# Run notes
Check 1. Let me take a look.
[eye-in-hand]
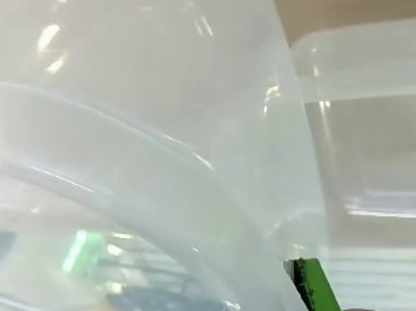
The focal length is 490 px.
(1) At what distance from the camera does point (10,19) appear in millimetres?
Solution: Its depth is about 357mm.
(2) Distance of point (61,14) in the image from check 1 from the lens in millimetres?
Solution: Roughly 334mm.
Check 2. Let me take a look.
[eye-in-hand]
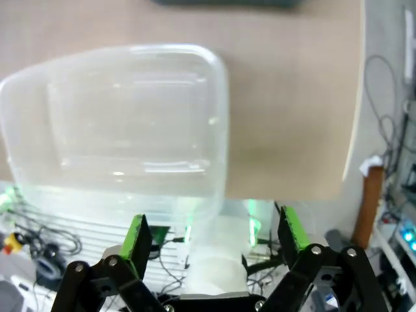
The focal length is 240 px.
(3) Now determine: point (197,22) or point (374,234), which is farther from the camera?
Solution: It would be point (374,234).
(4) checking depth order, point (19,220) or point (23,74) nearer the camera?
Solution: Point (23,74) is nearer.
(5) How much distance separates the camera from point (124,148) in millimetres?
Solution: Approximately 357mm.
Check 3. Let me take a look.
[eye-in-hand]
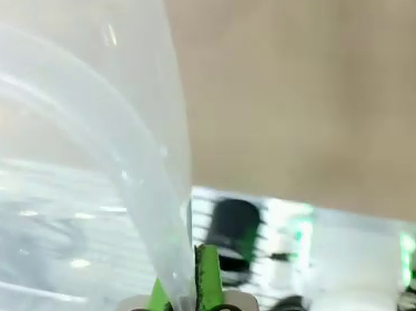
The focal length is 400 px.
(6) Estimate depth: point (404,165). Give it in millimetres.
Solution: About 315mm.
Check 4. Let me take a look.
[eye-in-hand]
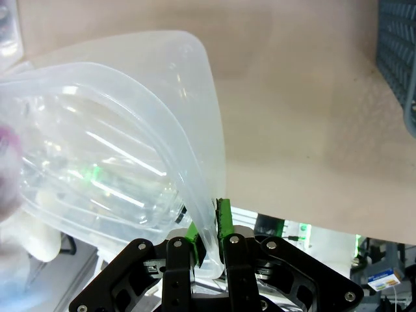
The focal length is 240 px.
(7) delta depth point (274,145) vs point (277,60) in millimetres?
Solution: 75mm farther.
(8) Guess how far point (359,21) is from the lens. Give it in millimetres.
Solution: It's roughly 183mm from the lens.
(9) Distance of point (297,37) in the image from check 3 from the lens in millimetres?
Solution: 276mm from the camera.
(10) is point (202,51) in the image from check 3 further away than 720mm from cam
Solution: no
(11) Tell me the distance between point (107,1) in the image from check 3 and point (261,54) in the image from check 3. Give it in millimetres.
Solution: Just about 121mm.
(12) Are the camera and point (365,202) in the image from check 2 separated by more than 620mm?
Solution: yes
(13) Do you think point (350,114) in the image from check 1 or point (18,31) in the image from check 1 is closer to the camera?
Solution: Point (350,114) in the image from check 1 is closer.
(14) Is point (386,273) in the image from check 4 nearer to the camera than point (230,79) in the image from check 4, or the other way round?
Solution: Should be point (230,79) in the image from check 4.
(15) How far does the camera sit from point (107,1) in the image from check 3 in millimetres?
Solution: Its depth is about 280mm.
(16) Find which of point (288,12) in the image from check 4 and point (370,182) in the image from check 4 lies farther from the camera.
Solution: Point (370,182) in the image from check 4.
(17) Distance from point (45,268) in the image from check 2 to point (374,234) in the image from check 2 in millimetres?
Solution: It comes to 2017mm.
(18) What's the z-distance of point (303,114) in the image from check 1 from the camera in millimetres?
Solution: Depth: 316mm.
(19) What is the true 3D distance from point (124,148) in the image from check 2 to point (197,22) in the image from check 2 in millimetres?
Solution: About 218mm.
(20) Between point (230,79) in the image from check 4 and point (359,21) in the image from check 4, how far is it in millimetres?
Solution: Around 176mm, point to point.
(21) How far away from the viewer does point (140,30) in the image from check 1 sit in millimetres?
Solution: Depth: 310mm.
